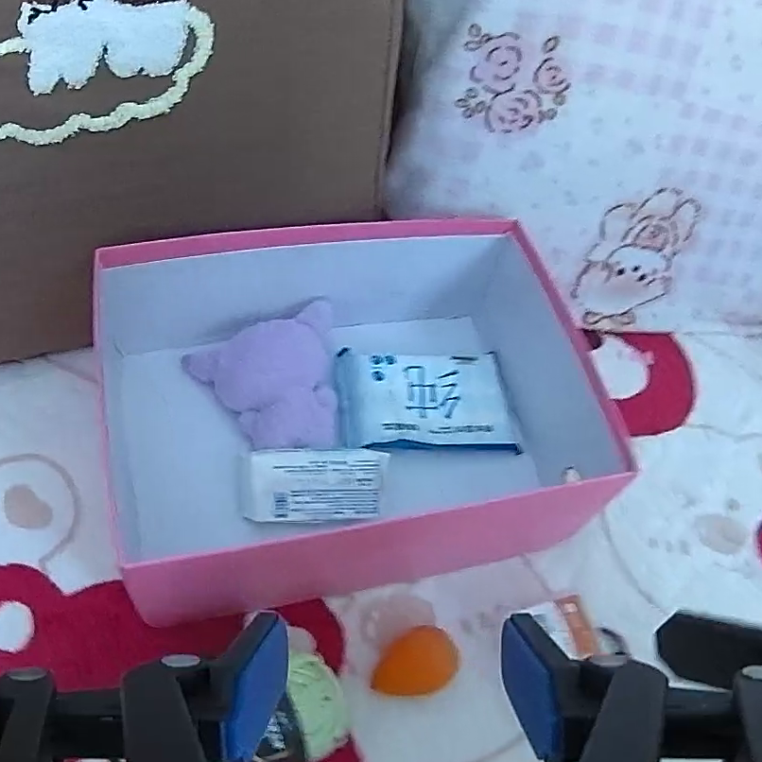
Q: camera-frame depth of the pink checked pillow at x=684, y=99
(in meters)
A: approximately 0.425m
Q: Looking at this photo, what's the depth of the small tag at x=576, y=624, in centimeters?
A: approximately 41.6cm
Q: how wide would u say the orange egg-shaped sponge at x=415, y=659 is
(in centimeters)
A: approximately 4.9cm
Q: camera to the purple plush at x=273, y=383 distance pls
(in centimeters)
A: approximately 45.0cm
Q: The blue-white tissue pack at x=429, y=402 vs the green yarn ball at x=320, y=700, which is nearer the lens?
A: the green yarn ball
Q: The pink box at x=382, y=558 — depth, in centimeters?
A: approximately 38.5cm
